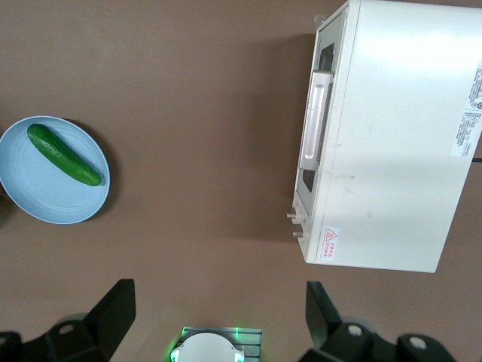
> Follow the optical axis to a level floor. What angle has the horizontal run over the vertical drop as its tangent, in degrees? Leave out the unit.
17
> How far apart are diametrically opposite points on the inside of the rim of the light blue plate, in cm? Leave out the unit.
20.1
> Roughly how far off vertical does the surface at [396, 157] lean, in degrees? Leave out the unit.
89
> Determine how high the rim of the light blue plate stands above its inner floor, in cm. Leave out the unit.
2.1
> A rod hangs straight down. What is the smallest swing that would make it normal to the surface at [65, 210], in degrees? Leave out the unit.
21
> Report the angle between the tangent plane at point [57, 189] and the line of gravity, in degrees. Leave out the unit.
89
